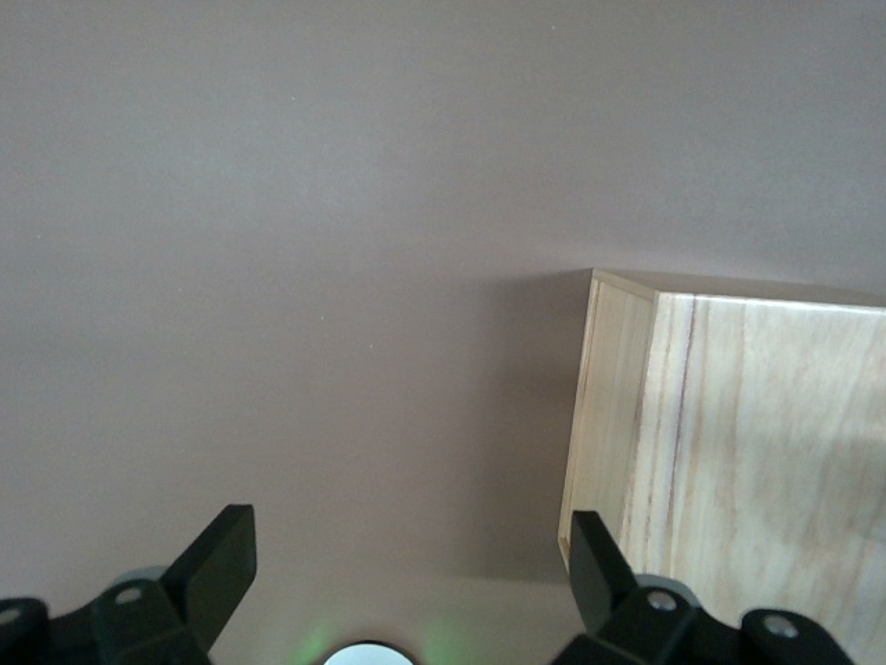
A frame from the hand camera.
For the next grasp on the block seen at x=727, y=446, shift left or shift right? Right
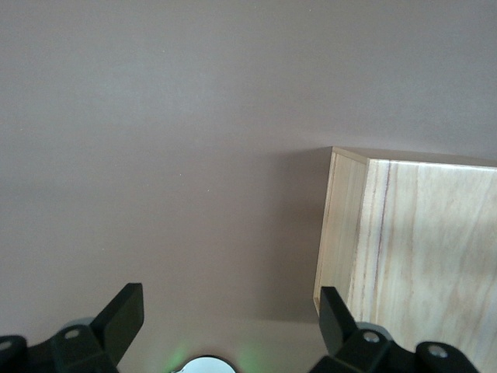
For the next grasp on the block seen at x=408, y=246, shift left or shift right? Right
